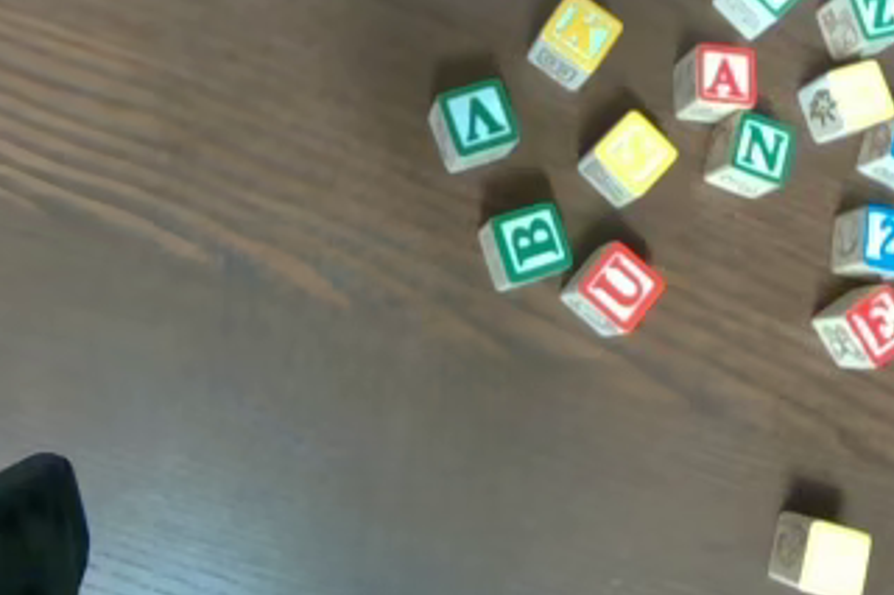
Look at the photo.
true distance the wooden block at x=842, y=101 to the red-bordered cube at x=719, y=71 (centimeters):
6.6
width (the red-bordered cube at x=719, y=71) (centimeters):
3.8
